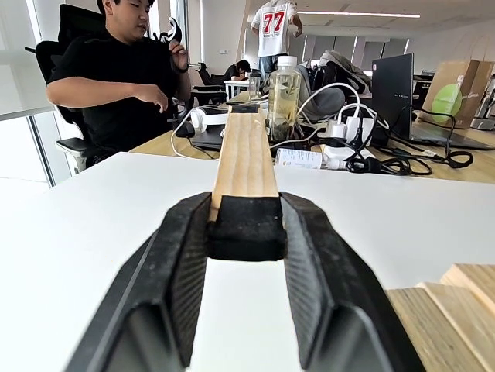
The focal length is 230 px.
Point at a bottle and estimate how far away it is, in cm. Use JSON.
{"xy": [286, 79], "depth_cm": 50.3}
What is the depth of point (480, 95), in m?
0.952
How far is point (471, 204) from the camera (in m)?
0.351
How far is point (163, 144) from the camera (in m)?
0.617
